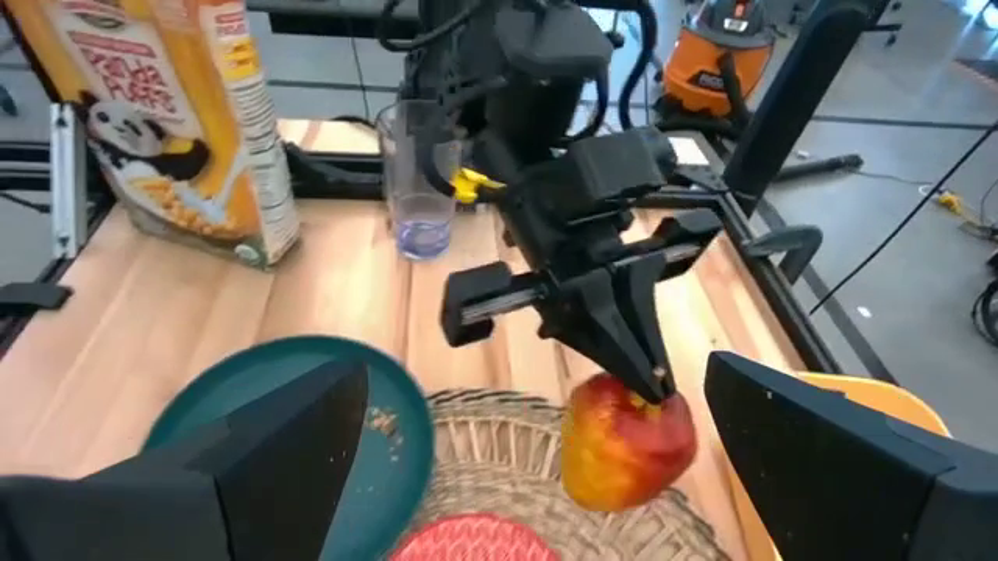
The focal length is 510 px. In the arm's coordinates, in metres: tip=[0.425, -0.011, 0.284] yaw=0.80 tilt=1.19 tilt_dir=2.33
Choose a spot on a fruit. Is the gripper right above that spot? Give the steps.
Fruit: pixel (626, 441)
Where the gripper would land: below the picture
Error right in the picture ~ 0.072 m
Error up in the picture ~ 0.070 m
Picture right, in the arm's axes = (cos(yaw), sin(yaw)) = (cos(0.80), sin(0.80)) = (0.697, 0.717)
Picture up, in the arm's axes = (-sin(yaw), cos(yaw)) = (-0.717, 0.697)
Move = error right * picture right + error up * picture up = 0.072 * (0.697, 0.717) + 0.070 * (-0.717, 0.697) = (0.000, 0.100) m
New position = tip + move = (0.425, -0.011) + (0.000, 0.100) = (0.425, 0.089) m
Distance to move = sqrt(0.000**2 + 0.100**2) = 0.100 m
Lined up (within 0.02 m)? 0.100 >= 0.02, so no
